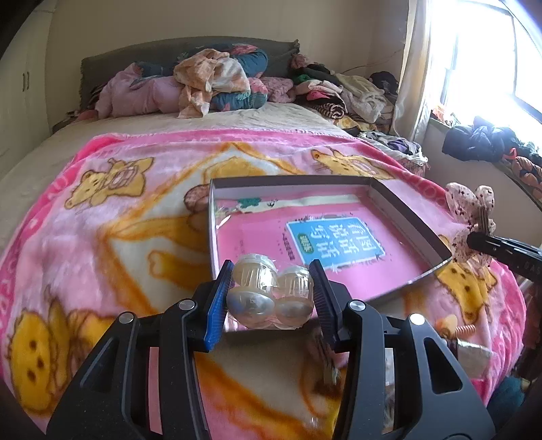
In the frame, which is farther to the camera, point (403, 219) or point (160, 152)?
point (160, 152)

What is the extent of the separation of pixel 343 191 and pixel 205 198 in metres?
0.240

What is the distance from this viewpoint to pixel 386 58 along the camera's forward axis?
144.2cm

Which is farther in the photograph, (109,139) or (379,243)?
(109,139)

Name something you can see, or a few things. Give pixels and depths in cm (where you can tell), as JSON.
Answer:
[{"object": "open shallow box", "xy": [410, 217], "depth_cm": 28.8}, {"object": "headboard", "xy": [164, 52], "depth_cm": 121.7}, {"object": "bow", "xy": [471, 217]}]

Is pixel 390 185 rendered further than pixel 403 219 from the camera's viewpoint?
Yes

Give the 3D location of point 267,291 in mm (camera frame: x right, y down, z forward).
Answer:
(-2, 35, 94)

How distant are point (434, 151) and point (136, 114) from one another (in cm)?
219.3

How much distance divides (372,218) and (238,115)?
2.629 ft

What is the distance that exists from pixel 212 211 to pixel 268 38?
218.6 centimetres

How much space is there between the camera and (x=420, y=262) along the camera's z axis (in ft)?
0.804

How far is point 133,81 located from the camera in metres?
0.905

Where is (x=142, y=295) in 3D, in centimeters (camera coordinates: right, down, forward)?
(-12.7, 7.9, 16.7)

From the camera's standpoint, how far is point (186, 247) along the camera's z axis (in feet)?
0.753

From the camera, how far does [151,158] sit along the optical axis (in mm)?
405

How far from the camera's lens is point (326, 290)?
3.38 inches

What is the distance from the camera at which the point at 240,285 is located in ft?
0.305

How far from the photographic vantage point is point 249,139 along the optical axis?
1.849ft
